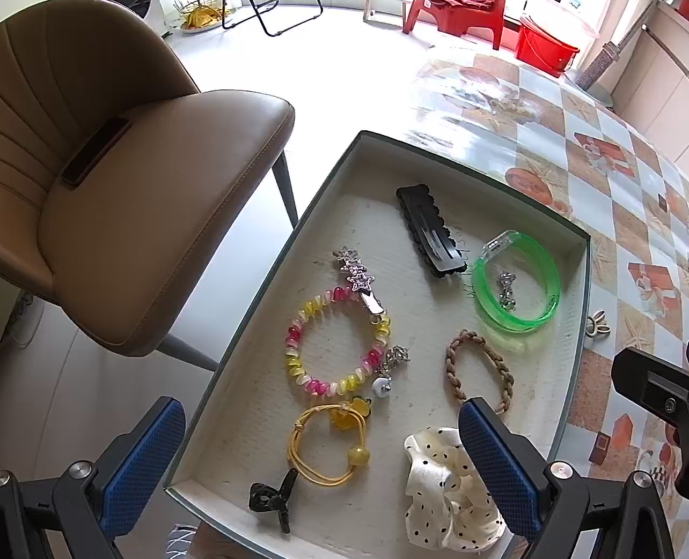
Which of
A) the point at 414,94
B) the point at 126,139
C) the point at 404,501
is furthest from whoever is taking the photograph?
the point at 126,139

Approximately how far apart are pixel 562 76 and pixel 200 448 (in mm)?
1951

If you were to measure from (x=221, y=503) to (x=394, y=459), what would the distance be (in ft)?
0.373

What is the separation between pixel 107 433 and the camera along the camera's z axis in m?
0.675

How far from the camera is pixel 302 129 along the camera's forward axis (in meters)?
1.076

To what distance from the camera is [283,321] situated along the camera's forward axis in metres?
0.214

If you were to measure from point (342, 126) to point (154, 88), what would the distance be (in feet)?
2.350

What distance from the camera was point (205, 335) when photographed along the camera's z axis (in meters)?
0.801

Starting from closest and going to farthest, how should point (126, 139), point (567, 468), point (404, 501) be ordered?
point (567, 468)
point (404, 501)
point (126, 139)

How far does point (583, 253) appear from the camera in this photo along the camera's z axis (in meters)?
0.219

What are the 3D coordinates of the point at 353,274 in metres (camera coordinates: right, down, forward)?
(0.006, -0.003, 0.221)

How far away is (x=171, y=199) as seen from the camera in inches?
16.05

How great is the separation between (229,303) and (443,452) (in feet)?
2.554

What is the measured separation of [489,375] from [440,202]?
5.45 inches

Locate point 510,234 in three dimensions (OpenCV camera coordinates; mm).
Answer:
(127, -36, 229)

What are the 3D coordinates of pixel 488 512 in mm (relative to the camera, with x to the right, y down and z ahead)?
(86, 130, 141)

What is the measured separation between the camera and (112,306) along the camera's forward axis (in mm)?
347

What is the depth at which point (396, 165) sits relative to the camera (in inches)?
10.10

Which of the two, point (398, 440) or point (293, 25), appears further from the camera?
point (293, 25)

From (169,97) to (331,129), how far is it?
65.5cm

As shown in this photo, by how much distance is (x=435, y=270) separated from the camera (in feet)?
0.721

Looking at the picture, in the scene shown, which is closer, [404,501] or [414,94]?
[404,501]

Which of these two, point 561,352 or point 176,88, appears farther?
point 176,88
